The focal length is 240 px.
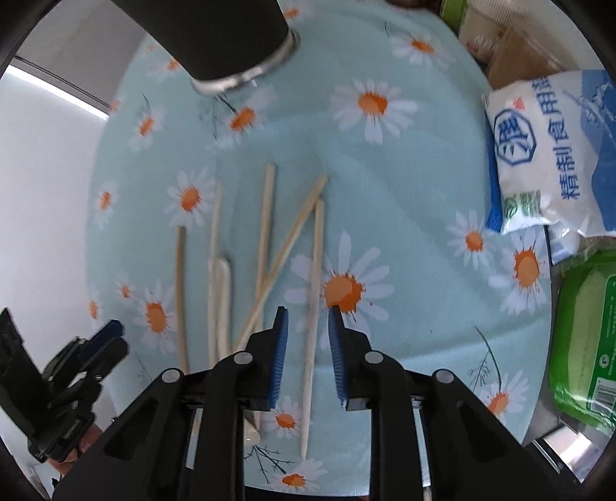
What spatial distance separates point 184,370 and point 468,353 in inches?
8.40

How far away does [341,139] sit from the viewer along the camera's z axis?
0.14 meters

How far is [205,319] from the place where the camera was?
15.8 centimetres

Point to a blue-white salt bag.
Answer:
[550, 153]

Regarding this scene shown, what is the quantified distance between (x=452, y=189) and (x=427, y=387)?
11.9cm

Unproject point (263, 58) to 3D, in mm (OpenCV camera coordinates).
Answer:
(-36, -169, 148)

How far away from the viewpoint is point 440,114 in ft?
0.42

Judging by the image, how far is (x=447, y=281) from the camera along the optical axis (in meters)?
0.12

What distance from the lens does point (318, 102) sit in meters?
0.15

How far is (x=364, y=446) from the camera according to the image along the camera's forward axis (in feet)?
0.42

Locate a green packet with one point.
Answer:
(585, 339)

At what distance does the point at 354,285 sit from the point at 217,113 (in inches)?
7.02

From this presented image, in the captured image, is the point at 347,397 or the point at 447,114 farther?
the point at 447,114

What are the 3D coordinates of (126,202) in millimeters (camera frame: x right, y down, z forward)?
(-183, -53, 186)

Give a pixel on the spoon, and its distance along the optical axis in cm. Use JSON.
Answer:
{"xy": [222, 292], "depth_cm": 15.2}

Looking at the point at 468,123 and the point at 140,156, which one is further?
the point at 140,156

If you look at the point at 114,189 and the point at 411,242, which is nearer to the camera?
the point at 411,242

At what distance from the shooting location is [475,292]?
12.0 centimetres

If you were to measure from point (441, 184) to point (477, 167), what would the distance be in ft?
0.11

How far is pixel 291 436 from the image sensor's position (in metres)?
0.14

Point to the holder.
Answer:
(216, 34)
